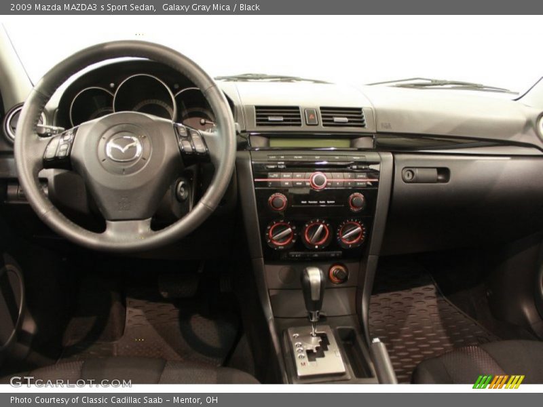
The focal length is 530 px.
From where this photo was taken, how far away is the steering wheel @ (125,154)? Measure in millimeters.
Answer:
~915 mm
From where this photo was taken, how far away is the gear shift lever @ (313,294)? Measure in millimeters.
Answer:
~1015 mm
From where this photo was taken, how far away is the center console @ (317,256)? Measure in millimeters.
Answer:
~1139 mm
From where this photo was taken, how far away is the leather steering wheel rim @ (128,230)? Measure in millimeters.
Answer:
~912 mm
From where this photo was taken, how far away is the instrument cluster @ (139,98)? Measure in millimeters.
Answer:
~1102 mm
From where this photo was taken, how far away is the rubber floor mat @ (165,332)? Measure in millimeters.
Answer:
~1371 mm
